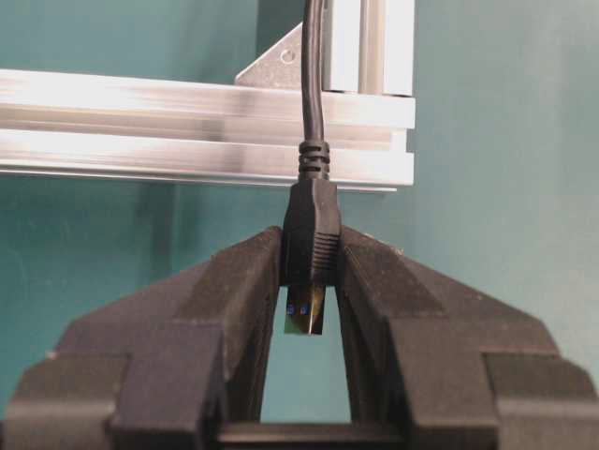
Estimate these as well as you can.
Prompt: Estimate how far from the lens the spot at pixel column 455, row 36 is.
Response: 9.1 inches

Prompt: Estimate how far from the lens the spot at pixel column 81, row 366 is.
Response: 2.8 inches

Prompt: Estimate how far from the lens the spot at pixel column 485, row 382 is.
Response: 2.7 inches

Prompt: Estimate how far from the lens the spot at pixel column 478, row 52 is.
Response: 9.1 inches

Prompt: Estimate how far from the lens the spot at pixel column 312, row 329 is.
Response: 5.9 inches

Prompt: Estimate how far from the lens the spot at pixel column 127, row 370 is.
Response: 2.8 inches

